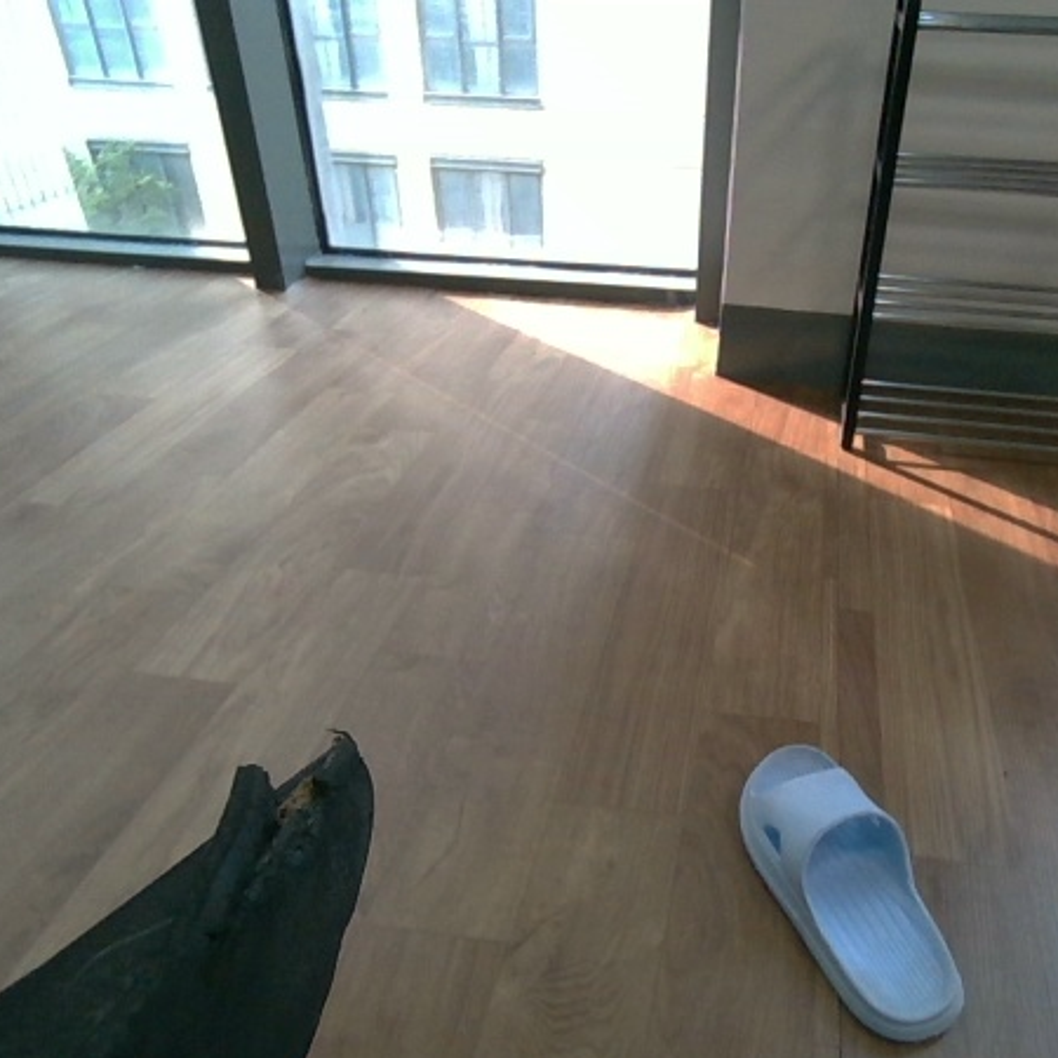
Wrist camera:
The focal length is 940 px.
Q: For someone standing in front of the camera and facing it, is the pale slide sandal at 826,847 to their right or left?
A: Left.
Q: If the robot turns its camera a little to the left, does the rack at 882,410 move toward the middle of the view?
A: No.
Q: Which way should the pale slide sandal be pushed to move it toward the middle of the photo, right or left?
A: Left.
